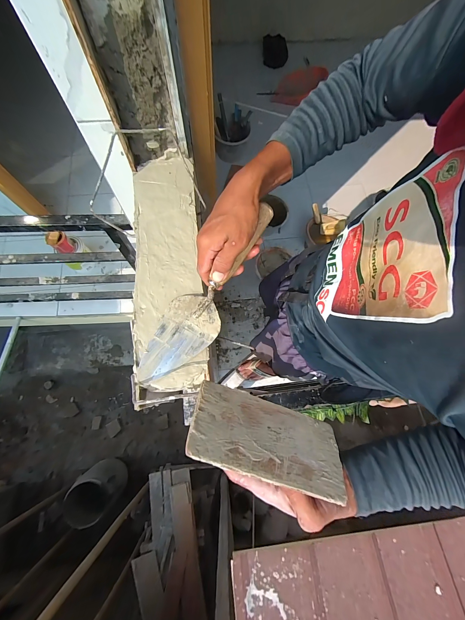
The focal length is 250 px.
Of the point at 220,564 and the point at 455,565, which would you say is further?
the point at 220,564

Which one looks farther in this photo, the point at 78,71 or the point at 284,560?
the point at 284,560

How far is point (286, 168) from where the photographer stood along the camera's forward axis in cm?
33.1

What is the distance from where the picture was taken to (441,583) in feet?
3.239

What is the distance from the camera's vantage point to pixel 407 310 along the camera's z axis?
216mm

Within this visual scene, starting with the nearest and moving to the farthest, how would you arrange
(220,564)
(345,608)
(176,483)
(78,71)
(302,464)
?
(302,464)
(78,71)
(345,608)
(220,564)
(176,483)

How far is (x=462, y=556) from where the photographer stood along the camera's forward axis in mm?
1021

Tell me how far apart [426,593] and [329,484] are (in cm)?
135.2

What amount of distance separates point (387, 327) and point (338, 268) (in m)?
0.159

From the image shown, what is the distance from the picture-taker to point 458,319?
0.571 feet

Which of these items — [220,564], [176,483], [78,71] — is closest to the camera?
[78,71]

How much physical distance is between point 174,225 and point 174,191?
0.076 metres

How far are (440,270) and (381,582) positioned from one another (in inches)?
57.37

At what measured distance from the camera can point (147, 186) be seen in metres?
0.479

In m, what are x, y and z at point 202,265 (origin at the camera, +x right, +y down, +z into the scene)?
(-0.043, -0.061, 0.344)

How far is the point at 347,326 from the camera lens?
336mm

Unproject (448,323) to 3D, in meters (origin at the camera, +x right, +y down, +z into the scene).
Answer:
(0.157, 0.010, 0.181)

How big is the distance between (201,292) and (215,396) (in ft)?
0.631

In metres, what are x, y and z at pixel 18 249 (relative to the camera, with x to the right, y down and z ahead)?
(-1.174, -0.329, 1.352)

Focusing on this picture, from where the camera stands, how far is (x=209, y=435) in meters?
0.242

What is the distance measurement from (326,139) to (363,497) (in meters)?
0.459

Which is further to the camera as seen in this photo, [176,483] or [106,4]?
[176,483]

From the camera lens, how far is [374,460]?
323 millimetres
